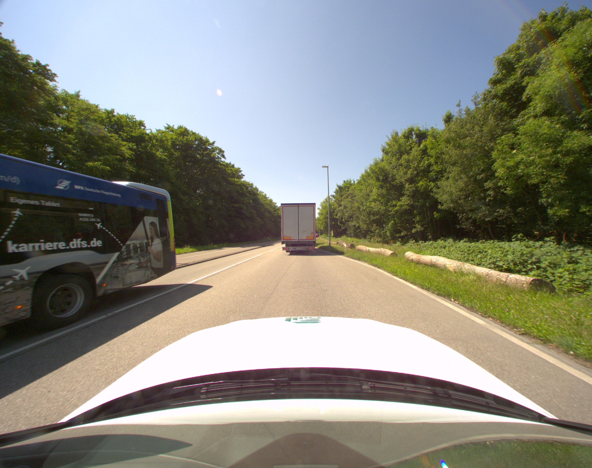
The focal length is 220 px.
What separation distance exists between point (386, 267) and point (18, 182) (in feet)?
31.9

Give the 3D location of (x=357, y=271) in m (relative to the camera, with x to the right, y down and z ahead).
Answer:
(2.26, 1.50, 8.77)

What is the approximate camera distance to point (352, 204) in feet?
118

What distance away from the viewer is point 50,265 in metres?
3.85

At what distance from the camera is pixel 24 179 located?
3.64m

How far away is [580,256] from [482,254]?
2.58 meters

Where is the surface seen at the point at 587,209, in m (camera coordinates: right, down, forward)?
(8.23, -0.66, 6.35)

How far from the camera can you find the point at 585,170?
6.36 m

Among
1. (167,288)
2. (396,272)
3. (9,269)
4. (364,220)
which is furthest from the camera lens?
(364,220)

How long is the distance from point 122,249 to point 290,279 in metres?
4.63

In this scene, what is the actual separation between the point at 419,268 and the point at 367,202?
20.6m

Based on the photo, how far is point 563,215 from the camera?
273 inches

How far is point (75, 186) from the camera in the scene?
439 cm

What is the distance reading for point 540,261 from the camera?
622 centimetres

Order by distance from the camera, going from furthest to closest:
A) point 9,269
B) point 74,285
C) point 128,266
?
point 128,266 > point 74,285 > point 9,269

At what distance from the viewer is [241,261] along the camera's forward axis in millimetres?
13230

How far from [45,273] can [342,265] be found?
917cm

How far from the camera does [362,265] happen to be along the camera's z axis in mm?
10226

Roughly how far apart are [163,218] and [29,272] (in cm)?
348

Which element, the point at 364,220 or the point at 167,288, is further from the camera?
the point at 364,220

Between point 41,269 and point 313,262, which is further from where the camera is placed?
point 313,262

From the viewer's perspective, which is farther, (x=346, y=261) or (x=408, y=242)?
(x=408, y=242)

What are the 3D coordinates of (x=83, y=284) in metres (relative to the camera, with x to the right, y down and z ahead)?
(-4.26, 1.00, 4.35)
